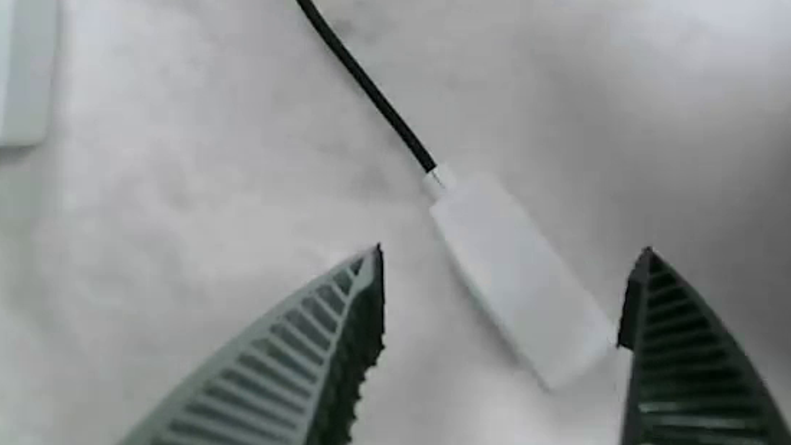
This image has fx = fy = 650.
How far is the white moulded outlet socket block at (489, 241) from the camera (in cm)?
17.0
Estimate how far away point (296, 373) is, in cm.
9.2
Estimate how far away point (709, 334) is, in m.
0.10
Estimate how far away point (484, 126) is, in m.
0.17
